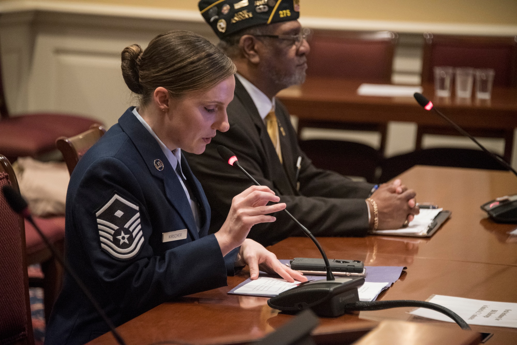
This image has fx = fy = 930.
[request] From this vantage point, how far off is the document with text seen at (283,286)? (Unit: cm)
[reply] 172.0 centimetres
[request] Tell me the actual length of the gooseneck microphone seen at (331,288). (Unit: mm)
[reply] 524 millimetres
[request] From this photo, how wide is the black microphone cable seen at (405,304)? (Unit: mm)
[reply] 10 millimetres
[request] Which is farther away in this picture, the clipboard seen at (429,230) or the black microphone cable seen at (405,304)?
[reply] the clipboard
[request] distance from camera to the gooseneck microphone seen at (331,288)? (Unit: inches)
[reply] 61.0 inches
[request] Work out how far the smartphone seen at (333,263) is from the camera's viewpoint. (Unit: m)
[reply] 1.791 metres
